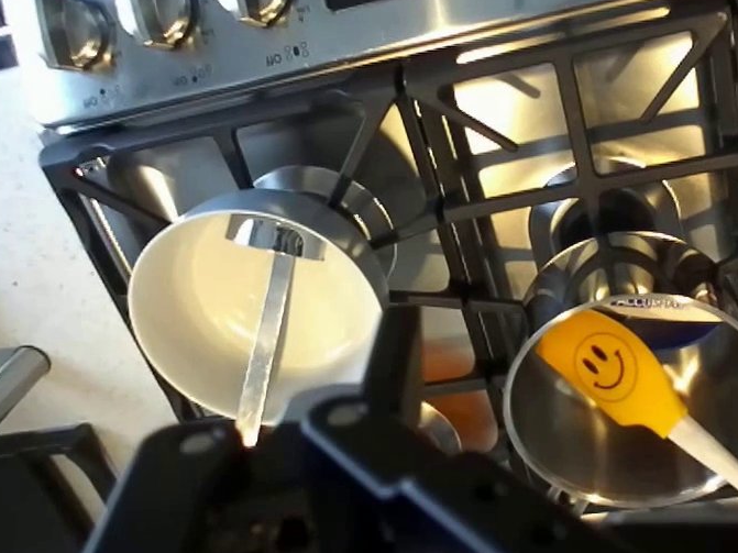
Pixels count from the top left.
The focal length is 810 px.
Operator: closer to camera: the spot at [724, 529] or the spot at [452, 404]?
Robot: The spot at [724, 529]
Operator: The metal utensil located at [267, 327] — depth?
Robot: 61.5 cm
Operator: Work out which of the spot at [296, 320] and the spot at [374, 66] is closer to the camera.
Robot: The spot at [374, 66]
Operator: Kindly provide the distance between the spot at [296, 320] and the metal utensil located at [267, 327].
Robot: 3.1 cm
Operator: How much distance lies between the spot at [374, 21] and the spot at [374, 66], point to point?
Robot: 3.0 cm
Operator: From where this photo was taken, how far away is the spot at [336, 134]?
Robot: 59.3 cm
